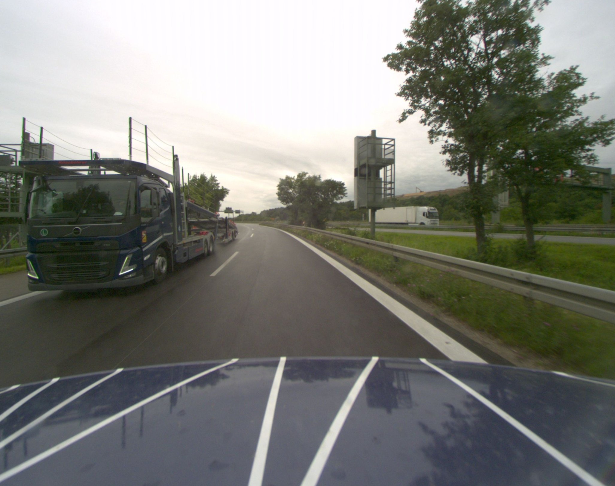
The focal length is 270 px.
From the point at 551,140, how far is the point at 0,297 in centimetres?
2004

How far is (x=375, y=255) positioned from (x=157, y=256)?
20.1ft

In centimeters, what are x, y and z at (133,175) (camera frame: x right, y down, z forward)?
(-390, -148, 560)

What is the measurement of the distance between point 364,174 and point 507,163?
20.9ft

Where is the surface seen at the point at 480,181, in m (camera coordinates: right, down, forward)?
(5.52, -2.03, 9.22)

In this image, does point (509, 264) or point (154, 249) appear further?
point (509, 264)

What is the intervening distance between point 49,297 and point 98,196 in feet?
9.03

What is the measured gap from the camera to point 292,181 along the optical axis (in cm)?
4398

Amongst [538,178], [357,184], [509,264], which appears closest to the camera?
[509,264]

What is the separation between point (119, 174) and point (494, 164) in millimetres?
14985

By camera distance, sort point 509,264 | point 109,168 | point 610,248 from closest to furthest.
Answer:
1. point 109,168
2. point 509,264
3. point 610,248

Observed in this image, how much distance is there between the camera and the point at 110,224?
5.36 m

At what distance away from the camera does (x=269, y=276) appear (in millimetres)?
7942

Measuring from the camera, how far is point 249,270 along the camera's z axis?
9052 mm

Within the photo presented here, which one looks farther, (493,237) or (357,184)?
(357,184)

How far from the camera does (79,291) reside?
5.43m

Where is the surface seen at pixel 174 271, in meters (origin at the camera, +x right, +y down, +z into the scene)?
(-4.68, 0.99, 9.17)

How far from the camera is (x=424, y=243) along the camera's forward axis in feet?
70.8

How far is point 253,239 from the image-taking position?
74.9 ft

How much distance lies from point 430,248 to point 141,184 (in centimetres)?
1768

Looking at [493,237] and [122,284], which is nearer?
[122,284]

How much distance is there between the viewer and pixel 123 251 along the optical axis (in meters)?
5.49

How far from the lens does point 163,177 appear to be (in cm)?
675
